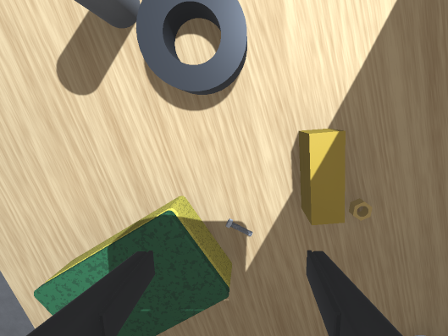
Relative to the gripper, the nut at pixel (363, 211) is on the right.
Relative to the gripper, the sponge at pixel (175, 282) is on the left.
Relative to the gripper, the block at pixel (323, 175) is on the right.
Relative to the gripper, the roll of tape at pixel (180, 7) is on the left.
As shown by the wrist cam, the gripper reaches the roll of tape at pixel (180, 7) in aim by moving up.
The approach-axis offset between the TCP and the roll of tape at pixel (180, 7) is 3.5 cm.
